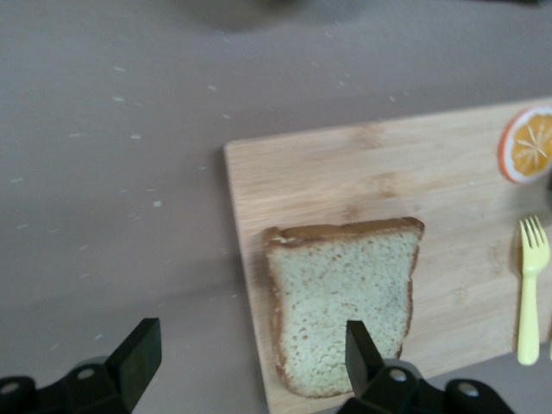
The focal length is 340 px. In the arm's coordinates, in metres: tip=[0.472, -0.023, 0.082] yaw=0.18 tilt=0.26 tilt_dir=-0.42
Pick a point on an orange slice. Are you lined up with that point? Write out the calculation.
Orange slice: pixel (530, 143)
Where the gripper would land: (236, 259)
Gap right in the picture ≈ 0.226 m
Gap up in the picture ≈ 0.081 m
Picture right, in the arm's axes = (cos(yaw), sin(yaw)) = (cos(0.18), sin(0.18)) = (0.984, 0.179)
Picture up, in the arm's axes = (-sin(yaw), cos(yaw)) = (-0.179, 0.984)
Move = gap right × picture right + gap up × picture up = 0.226 × (0.984, 0.179) + 0.081 × (-0.179, 0.984) = (0.208, 0.120) m
Target = tip + move = (0.472, -0.023) + (0.208, 0.120) = (0.680, 0.097) m
Length of the move = √(0.208² + 0.120²) = 0.240 m
Lined up (within 0.02 m)? 0.240 ≥ 0.02, so no
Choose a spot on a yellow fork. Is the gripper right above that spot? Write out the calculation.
Yellow fork: pixel (528, 285)
Where the gripper would land: (236, 259)
Gap right in the picture ≈ 0.256 m
Gap up in the picture ≈ -0.046 m
Picture right, in the arm's axes = (cos(yaw), sin(yaw)) = (cos(0.18), sin(0.18)) = (0.984, 0.179)
Picture up, in the arm's axes = (-sin(yaw), cos(yaw)) = (-0.179, 0.984)
Move = gap right × picture right + gap up × picture up = 0.256 × (0.984, 0.179) + (-0.046) × (-0.179, 0.984) = (0.260, 0.001) m
Target = tip + move = (0.472, -0.023) + (0.260, 0.001) = (0.732, -0.022) m
Length of the move = √(0.260² + 0.001²) = 0.260 m
Lined up (within 0.02 m)? 0.260 ≥ 0.02, so no
